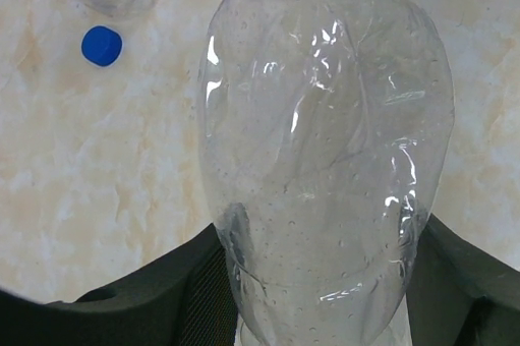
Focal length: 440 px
I'm curious how wide the blue cap is.

2.9 cm

Where along the depth axis is the blue cap, counting from the camera?

34.0 cm

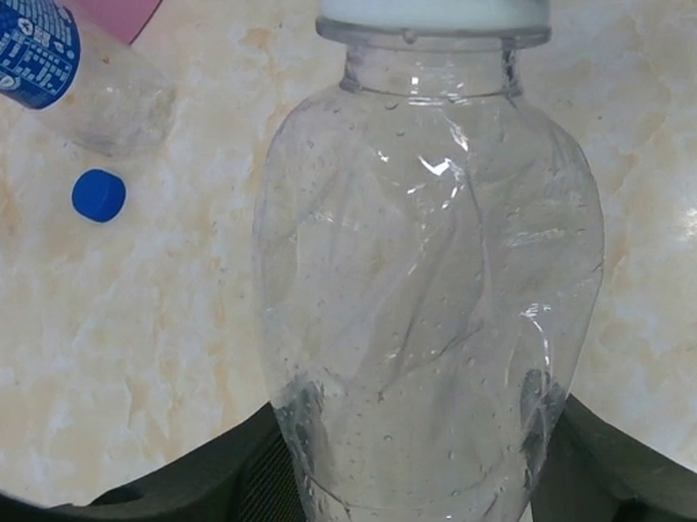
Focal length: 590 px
Where along the depth axis is the blue cap, counting from the camera?

34.2 cm

